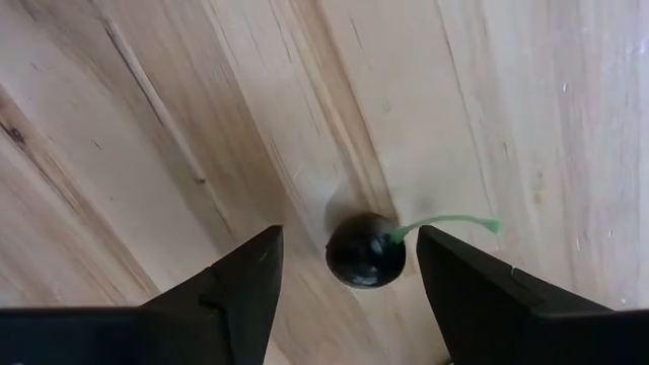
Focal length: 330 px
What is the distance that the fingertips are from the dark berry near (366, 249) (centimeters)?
0.8cm
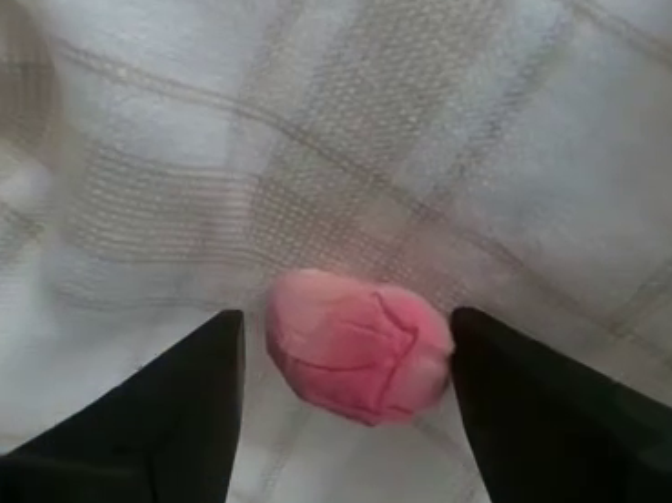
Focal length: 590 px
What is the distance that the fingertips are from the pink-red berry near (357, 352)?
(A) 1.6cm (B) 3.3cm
A
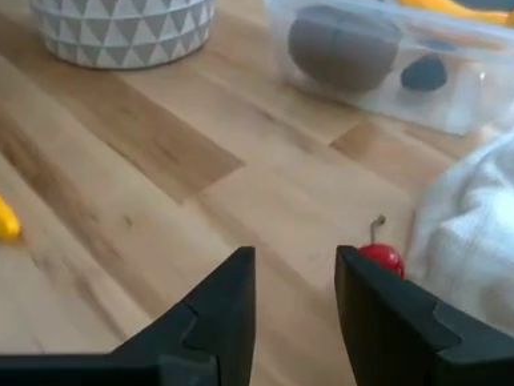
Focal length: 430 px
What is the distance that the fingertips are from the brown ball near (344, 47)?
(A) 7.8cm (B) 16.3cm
B
